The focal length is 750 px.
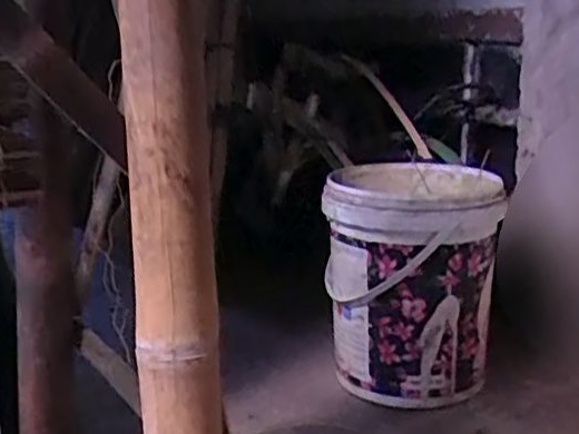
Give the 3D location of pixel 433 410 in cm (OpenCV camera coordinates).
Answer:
(24.1, 32.2, 125.1)

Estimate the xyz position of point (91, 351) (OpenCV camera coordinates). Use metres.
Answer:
(-0.221, 0.150, 0.854)

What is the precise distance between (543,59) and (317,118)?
67.8 centimetres

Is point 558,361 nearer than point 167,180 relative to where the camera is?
No

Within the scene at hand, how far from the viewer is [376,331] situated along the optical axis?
126.2 centimetres

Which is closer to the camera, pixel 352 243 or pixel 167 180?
pixel 167 180

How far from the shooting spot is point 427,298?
4.014 feet

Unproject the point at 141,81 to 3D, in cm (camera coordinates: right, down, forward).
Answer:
(-9.7, -8.9, 50.4)

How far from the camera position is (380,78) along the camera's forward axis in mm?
2022

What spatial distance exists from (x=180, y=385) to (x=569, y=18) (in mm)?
1082

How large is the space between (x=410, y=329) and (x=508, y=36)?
26.68 inches

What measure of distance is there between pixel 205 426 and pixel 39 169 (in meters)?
0.239

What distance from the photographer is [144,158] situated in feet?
1.646

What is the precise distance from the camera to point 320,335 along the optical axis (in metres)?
1.779

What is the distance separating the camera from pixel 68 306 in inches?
34.60

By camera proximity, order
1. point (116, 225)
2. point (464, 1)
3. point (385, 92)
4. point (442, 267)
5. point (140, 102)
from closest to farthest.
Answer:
point (140, 102)
point (116, 225)
point (442, 267)
point (464, 1)
point (385, 92)

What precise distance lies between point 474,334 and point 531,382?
0.161 meters

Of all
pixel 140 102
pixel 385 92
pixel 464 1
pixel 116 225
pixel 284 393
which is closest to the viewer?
pixel 140 102

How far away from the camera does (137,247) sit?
525 mm

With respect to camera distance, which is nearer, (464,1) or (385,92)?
(464,1)

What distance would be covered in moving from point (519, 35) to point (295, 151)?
2.044 feet

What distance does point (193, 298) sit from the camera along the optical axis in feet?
1.722

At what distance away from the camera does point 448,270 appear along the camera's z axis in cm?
120.9
